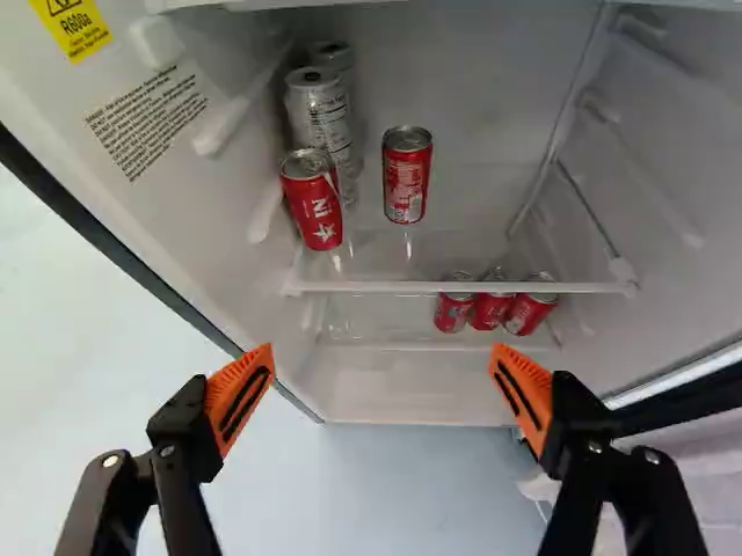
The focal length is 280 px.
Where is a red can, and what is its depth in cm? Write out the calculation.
Pixel: (407, 180)
Opposite edges: (383, 175), (429, 175)
Apparent size = 429 − 383 = 46 px
True size ≈ 5.3 cm
Depth = focal length × true size / apparent size = 280 × 5.3 / 46 = 32.3 cm
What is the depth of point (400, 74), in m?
0.37
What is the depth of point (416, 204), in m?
0.34
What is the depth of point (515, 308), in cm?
40.9
